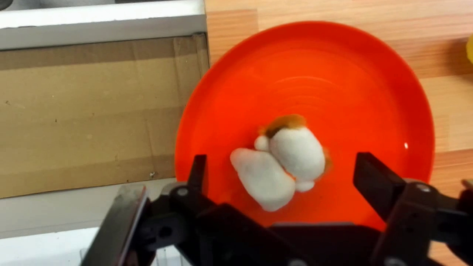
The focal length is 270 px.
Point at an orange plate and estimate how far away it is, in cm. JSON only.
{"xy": [333, 81], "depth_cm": 20.7}
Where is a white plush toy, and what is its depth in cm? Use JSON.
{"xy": [298, 153], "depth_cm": 17.7}
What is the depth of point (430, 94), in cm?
22.8
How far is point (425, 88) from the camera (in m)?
0.226
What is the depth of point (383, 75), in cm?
20.0
